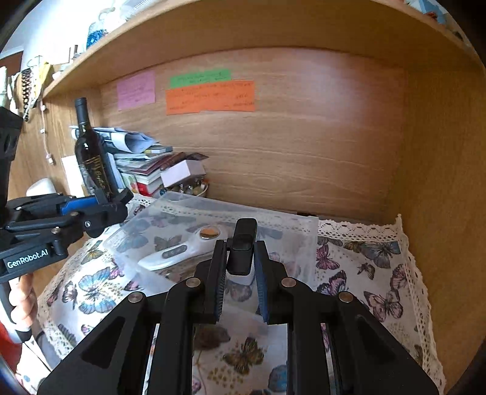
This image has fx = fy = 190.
Q: I want to know how far the dark bottle is from the camera.
A: About 11 in.
Q: Can the hand, opened 3 in, get around the white box at (186, 169)? (Y/N)
A: Y
Q: The white box at (186, 169) length?
A: 4 in, roughly.
Q: The white box at (186, 169) or the butterfly-print cloth at (240, 355): which one is farther away from the camera?
A: the white box
